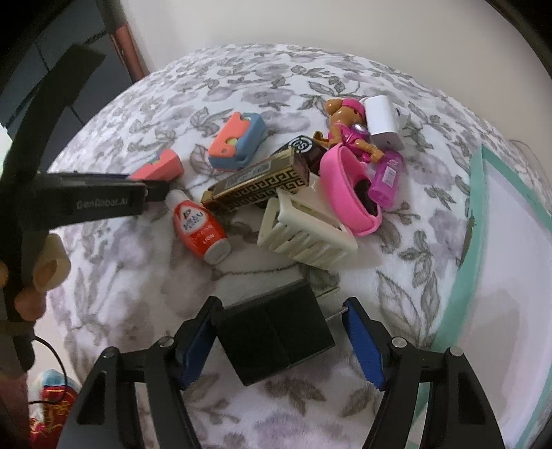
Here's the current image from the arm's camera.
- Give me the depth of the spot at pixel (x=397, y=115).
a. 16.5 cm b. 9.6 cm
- a
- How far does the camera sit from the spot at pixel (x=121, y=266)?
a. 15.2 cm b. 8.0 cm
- a
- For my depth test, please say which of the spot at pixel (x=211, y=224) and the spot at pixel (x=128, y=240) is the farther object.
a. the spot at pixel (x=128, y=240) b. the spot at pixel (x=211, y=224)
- a
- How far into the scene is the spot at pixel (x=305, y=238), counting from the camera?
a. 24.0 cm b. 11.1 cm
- b
